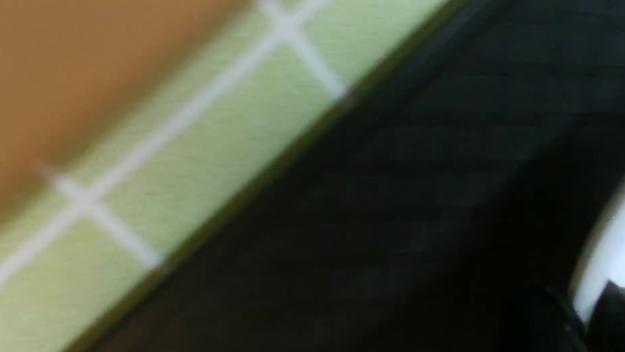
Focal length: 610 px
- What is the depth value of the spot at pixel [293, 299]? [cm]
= 12.6
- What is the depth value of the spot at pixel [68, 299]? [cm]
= 11.7
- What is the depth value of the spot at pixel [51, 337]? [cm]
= 11.8
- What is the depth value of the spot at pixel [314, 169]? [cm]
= 12.0
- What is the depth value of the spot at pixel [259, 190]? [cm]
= 12.0
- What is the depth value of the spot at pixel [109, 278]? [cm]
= 11.8
